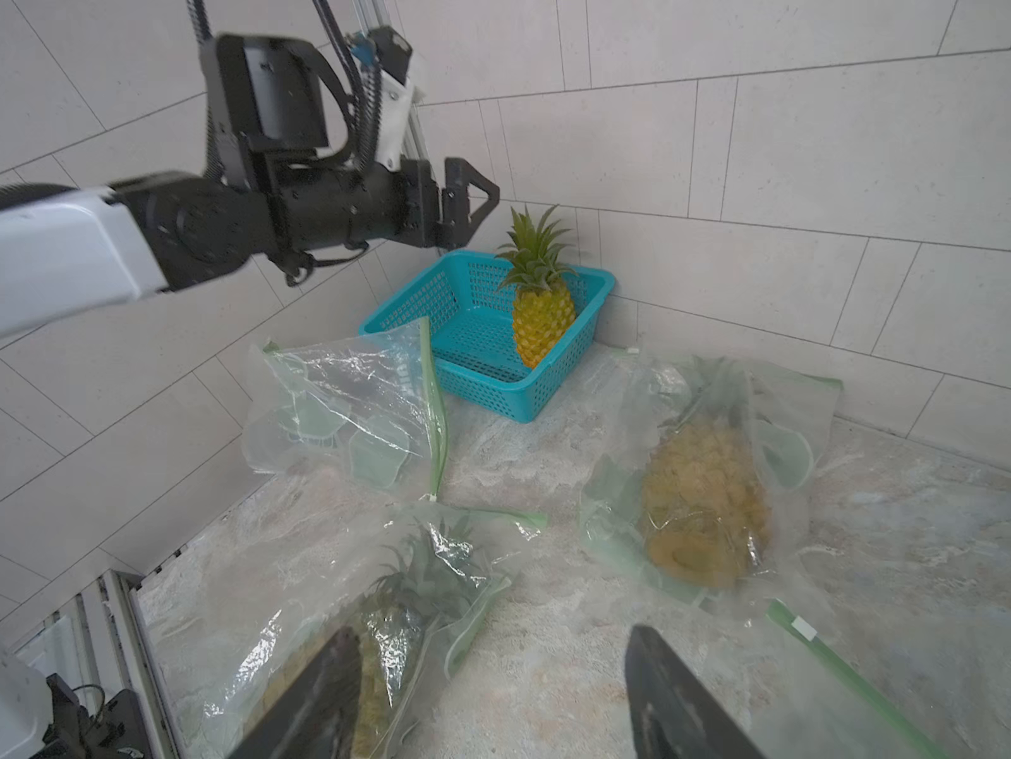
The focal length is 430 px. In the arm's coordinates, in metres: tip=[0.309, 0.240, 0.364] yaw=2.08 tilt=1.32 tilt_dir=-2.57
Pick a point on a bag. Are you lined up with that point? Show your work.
Bag: at (694, 494)
Spot straight below the gripper: below the image
Offset right in the image ≈ 0.119 m
Offset up in the image ≈ 0.189 m
Image right, in the arm's axes = (cos(yaw), sin(yaw)) = (cos(2.08), sin(2.08)) = (-0.487, 0.873)
Image up, in the arm's axes = (-sin(yaw), cos(yaw)) = (-0.873, -0.487)
Move = offset right × image right + offset up × image up = 0.119 × (-0.487, 0.873) + 0.189 × (-0.873, -0.487) = (-0.223, 0.012) m
New position = tip + move = (0.309, 0.240) + (-0.223, 0.012) = (0.086, 0.252) m
Distance to move = √((-0.223)² + 0.012²) = 0.223 m
Lined up (within 0.02 m)? 0.223 ≥ 0.02, so no
